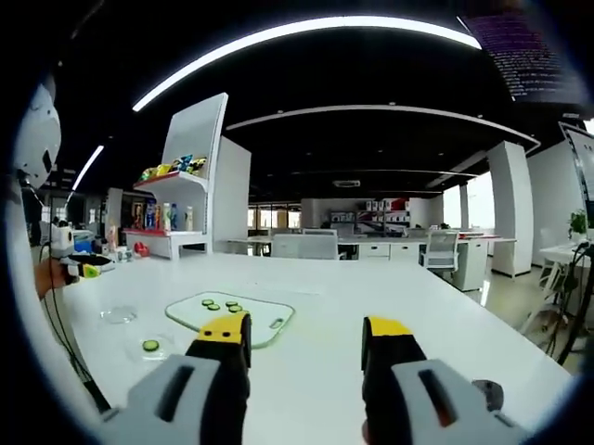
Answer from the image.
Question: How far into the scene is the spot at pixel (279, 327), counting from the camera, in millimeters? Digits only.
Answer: 343

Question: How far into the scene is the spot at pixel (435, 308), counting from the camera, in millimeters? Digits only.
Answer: 381

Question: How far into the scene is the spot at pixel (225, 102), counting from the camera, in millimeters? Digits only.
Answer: 1315

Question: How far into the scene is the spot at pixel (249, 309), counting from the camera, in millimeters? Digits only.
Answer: 422

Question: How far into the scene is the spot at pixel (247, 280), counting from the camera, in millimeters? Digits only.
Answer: 689

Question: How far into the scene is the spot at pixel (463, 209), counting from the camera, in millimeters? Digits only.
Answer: 4356

